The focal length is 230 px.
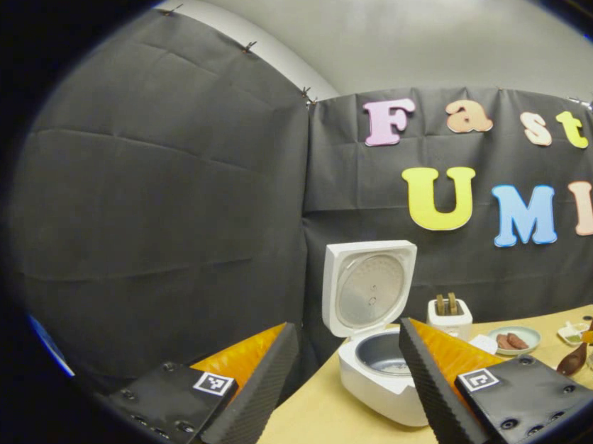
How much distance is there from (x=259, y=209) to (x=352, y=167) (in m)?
0.542

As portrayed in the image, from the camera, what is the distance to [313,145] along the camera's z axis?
4.259ft

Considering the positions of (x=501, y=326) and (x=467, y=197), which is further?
(x=467, y=197)

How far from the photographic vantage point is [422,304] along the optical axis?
84.0 cm

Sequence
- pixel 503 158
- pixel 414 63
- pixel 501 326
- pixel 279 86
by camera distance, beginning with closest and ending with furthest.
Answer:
pixel 501 326 < pixel 503 158 < pixel 279 86 < pixel 414 63

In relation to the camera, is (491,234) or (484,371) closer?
(484,371)

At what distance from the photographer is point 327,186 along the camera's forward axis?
1.184 metres

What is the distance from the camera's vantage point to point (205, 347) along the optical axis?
656mm

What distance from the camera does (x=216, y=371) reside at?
83mm

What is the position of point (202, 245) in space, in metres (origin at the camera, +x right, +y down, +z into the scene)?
(-0.330, 0.088, 0.739)

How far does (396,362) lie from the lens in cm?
47.8

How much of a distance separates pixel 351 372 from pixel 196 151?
0.885 m

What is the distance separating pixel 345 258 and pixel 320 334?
2.718 ft

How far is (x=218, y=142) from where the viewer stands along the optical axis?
812 mm

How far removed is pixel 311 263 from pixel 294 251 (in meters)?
0.120

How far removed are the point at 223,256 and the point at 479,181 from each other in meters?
1.155

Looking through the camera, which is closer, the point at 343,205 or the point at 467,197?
the point at 467,197

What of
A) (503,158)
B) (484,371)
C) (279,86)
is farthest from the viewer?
(279,86)

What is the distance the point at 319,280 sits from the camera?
43.47 inches

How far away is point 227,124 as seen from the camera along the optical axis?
84.3 centimetres

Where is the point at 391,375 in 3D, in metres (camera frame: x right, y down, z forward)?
(0.164, 0.342, 0.315)

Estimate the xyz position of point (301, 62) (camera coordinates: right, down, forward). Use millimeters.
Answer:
(-74, -2285, 2208)

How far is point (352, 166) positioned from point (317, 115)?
1.779 feet
